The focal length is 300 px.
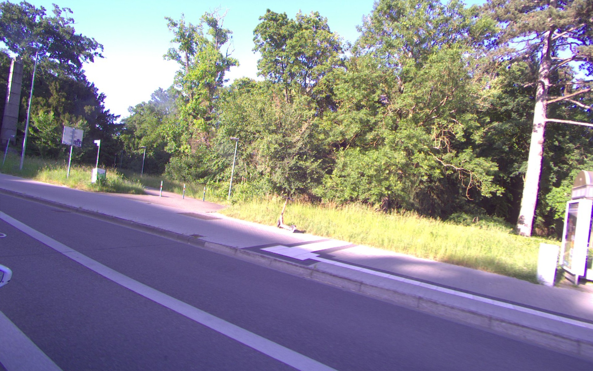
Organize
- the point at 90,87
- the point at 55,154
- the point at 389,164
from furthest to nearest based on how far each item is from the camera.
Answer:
the point at 90,87
the point at 55,154
the point at 389,164

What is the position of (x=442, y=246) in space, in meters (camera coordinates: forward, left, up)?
(9.65, -4.57, -1.61)

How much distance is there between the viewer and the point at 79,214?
10.2 m

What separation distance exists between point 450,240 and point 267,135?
44.5 feet

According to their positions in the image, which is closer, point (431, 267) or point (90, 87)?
point (431, 267)

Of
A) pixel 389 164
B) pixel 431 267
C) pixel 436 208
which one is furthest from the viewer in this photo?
pixel 436 208

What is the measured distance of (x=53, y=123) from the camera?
34.5m

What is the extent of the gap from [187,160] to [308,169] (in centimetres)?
2239

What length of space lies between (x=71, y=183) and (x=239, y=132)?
11148 mm

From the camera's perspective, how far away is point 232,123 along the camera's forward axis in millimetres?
23971

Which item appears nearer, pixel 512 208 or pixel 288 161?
pixel 288 161

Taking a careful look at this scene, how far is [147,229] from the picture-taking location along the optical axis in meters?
8.67

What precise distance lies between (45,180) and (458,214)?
32878 mm

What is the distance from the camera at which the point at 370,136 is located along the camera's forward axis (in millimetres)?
19569

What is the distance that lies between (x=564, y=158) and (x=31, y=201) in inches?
1760

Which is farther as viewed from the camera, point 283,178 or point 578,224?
point 283,178

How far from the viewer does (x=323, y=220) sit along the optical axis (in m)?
12.0

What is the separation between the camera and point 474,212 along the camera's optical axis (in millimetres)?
31071

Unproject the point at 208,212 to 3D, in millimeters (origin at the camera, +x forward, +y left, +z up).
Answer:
(14291, 4210, -828)

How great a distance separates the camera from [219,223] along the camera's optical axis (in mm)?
11116

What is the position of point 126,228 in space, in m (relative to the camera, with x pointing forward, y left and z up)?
(8.84, 4.96, -0.95)

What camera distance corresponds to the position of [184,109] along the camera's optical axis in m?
34.0

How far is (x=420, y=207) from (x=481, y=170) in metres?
14.0
